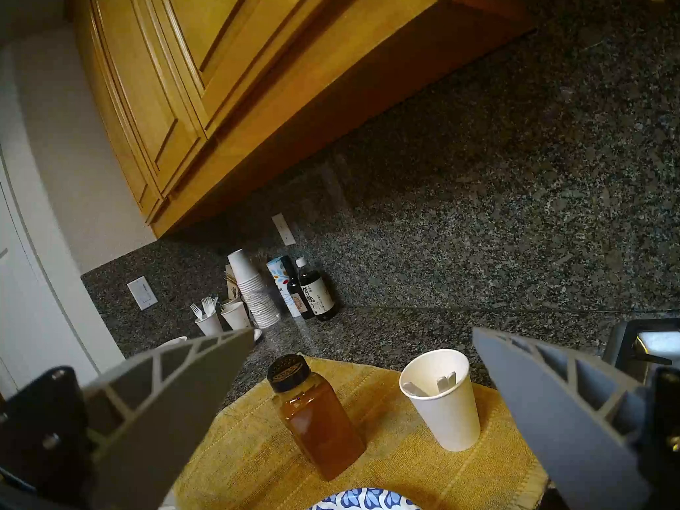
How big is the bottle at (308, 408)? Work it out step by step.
Actual size ≈ 18.0 cm
Opposite edges: (277, 359), (347, 467)
Size in pixels = √((347 - 277)² + (467 - 359)²) = 129 px
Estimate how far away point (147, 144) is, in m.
0.734
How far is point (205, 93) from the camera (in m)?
0.450
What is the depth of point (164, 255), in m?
1.204
